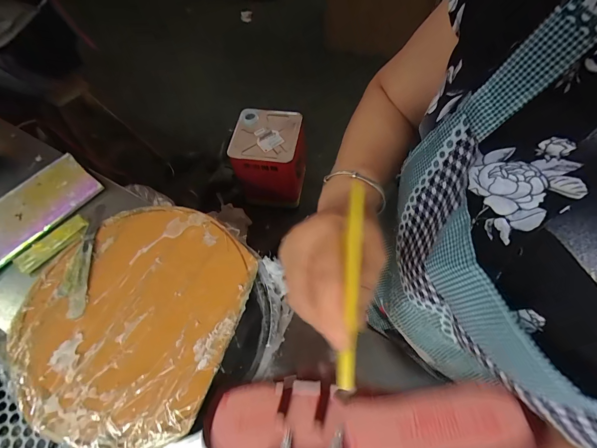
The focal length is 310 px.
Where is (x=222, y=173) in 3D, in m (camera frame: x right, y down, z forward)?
(-0.353, -0.234, 1.427)

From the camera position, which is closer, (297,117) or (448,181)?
(448,181)

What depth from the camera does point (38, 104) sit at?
111.0cm

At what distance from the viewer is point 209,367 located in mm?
299

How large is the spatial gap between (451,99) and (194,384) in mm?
329

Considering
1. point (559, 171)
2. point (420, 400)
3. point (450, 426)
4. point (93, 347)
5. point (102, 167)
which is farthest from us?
point (102, 167)

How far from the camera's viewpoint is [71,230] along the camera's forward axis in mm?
452

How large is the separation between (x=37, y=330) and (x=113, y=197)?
251mm

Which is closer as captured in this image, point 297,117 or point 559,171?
point 559,171

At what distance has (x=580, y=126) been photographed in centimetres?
16.3

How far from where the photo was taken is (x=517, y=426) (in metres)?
0.190

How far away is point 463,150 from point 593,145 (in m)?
0.062

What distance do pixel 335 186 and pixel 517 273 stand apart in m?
0.160

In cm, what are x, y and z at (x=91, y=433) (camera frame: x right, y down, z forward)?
(-18.6, 18.8, 27.5)

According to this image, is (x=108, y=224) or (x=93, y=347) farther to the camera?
(x=108, y=224)

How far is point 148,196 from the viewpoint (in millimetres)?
1043

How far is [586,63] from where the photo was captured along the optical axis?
15.3 cm

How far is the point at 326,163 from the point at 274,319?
4.855 ft

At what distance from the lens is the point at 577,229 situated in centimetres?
16.8

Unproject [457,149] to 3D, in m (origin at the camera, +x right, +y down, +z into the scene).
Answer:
(0.107, -0.050, 0.206)

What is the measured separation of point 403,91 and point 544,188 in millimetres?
205

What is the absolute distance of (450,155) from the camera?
21.2cm

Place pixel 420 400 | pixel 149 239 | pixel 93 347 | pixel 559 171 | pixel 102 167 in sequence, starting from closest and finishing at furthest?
pixel 559 171 → pixel 420 400 → pixel 93 347 → pixel 149 239 → pixel 102 167
